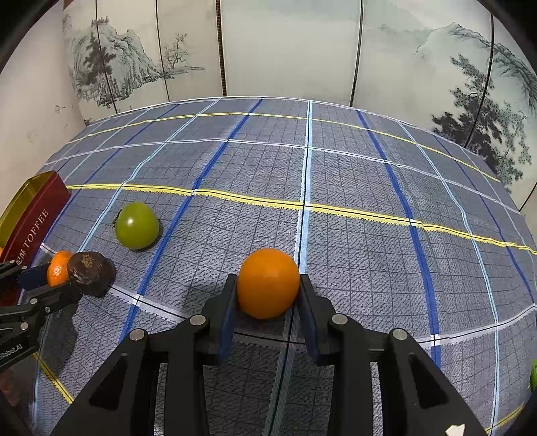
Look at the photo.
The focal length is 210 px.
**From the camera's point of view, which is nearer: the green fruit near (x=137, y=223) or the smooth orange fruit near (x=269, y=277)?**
the smooth orange fruit

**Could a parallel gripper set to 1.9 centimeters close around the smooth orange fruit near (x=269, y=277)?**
nope

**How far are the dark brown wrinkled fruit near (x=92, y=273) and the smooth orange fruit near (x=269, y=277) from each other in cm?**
12.8 centimeters

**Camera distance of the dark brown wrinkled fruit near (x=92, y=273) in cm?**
10.7 centimeters

